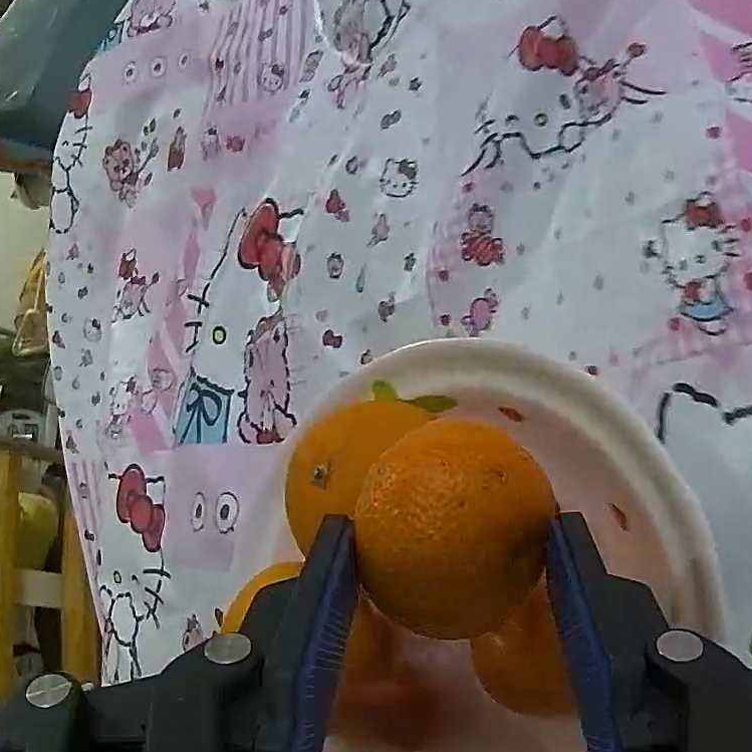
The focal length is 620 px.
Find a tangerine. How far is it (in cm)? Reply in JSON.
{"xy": [455, 511], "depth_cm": 10.8}
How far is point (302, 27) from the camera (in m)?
0.34
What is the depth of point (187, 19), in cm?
38.9
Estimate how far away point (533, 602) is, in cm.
14.0
